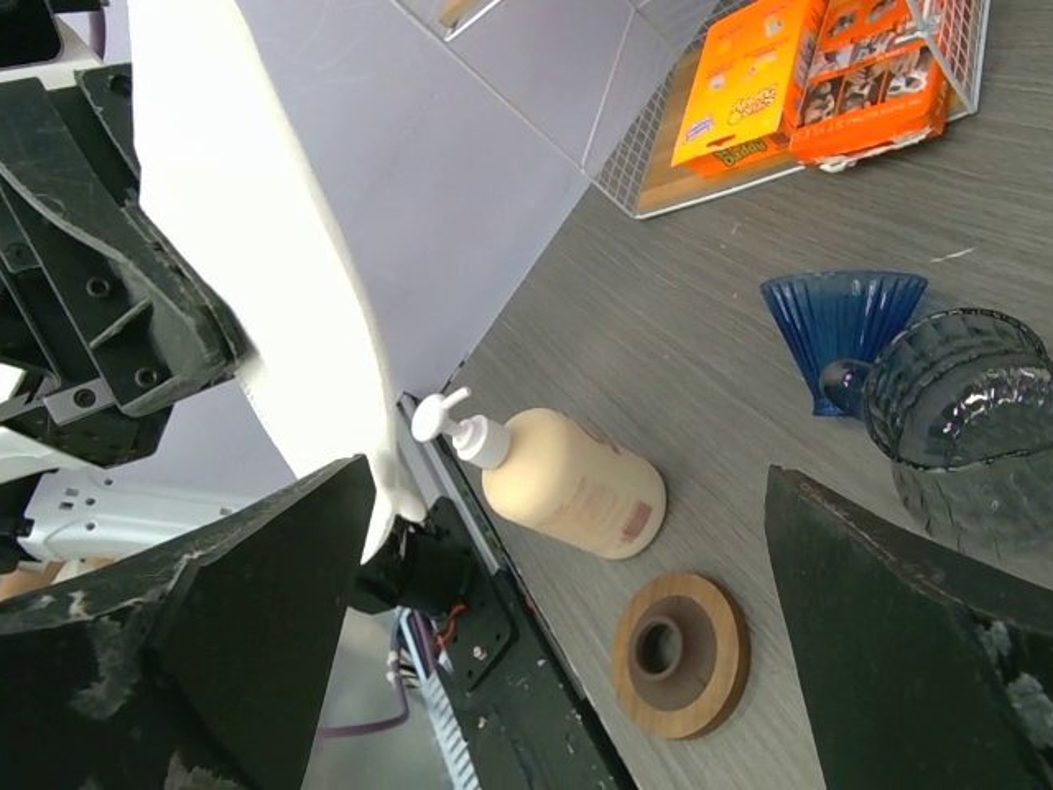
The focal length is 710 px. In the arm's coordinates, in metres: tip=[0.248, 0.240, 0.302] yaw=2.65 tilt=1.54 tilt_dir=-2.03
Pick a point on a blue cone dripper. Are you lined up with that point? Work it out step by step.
Blue cone dripper: at (843, 311)
Where the gripper would land if lowered straight down: (1009, 716)
Error right in the picture ~ 0.002 m
Error up in the picture ~ 0.197 m
Picture right, in the arm's axes = (cos(yaw), sin(yaw)) = (cos(2.65), sin(2.65)) = (-0.882, 0.472)
Picture up, in the arm's axes = (-sin(yaw), cos(yaw)) = (-0.472, -0.882)
Move = error right * picture right + error up * picture up = 0.002 * (-0.882, 0.472) + 0.197 * (-0.472, -0.882) = (-0.095, -0.173) m
Goal = tip + move = (0.248, 0.240) + (-0.095, -0.173) = (0.153, 0.067) m
Length of the move = sqrt((-0.095)**2 + (-0.173)**2) = 0.197 m
Lined up (within 0.02 m)? 0.197 >= 0.02, so no
